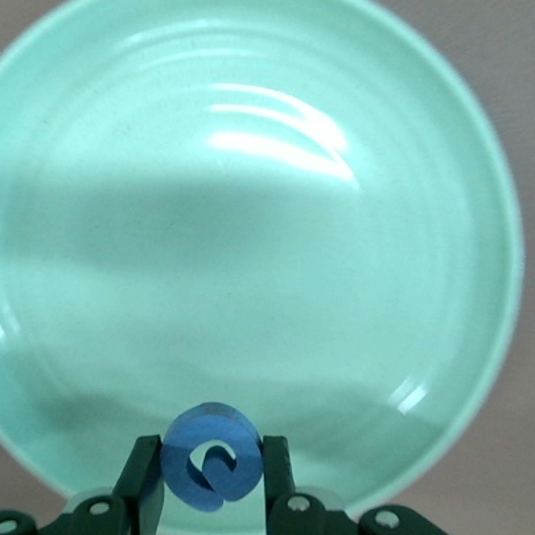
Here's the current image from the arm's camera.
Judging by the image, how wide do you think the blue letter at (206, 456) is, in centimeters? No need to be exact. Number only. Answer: 3
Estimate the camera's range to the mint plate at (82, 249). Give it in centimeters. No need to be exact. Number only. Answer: 19
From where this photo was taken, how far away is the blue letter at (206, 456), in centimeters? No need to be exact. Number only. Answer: 15
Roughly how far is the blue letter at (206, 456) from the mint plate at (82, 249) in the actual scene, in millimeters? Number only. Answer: 93
